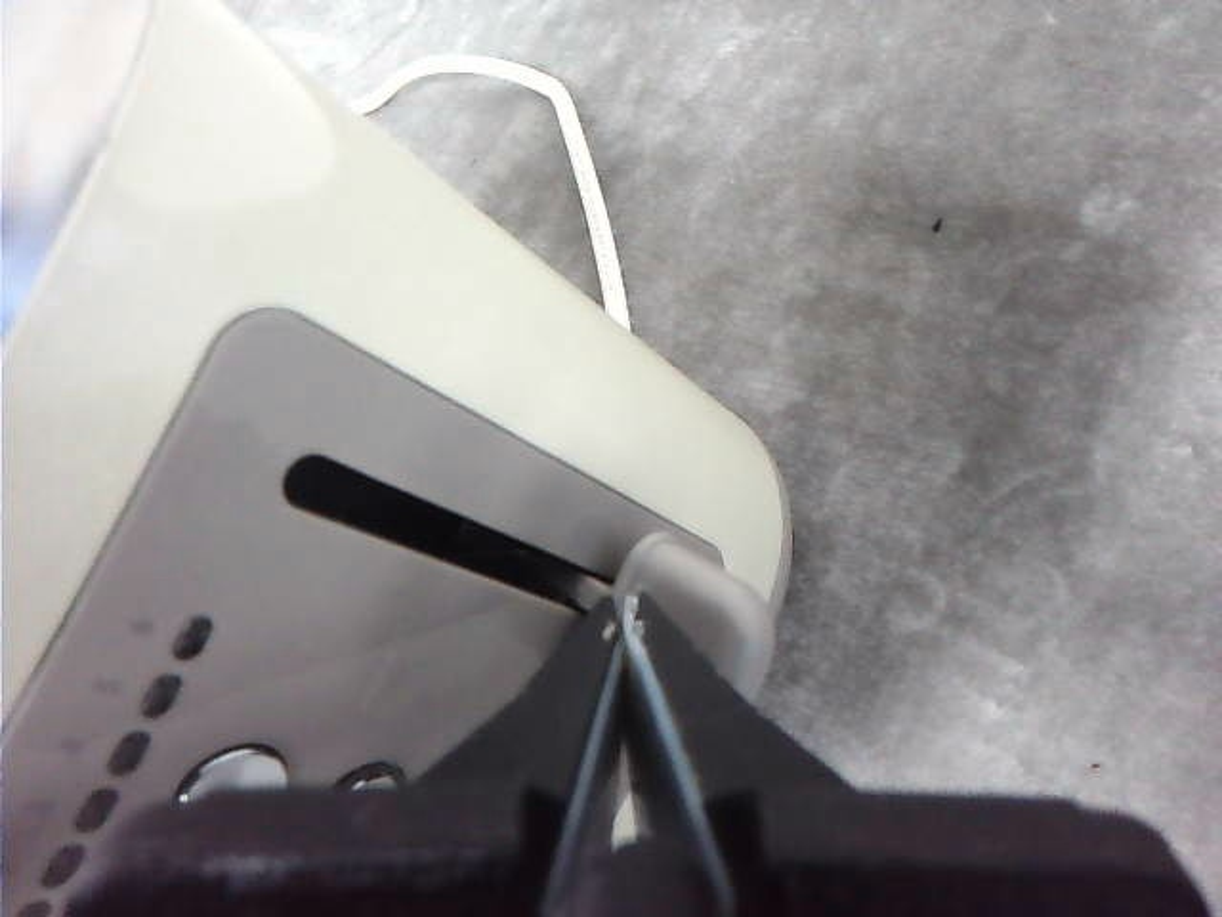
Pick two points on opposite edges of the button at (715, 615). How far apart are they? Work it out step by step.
Physical span ≈ 2.8 cm
Edges: (633, 550), (769, 657)
Span in pixels = √((769 − 633)² + (657 − 550)²) = 173 px
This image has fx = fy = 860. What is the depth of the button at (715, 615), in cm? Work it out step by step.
Depth = focal length × physical span / span in pixels = 860 × 2.8 / 173 = 13.9 cm
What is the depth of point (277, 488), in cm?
9.7
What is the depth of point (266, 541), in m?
0.097
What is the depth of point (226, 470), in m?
0.091
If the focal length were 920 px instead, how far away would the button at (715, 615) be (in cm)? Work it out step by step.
Depth = focal length × physical span / span in pixels = 920 × 2.8 / 173 = 14.9 cm
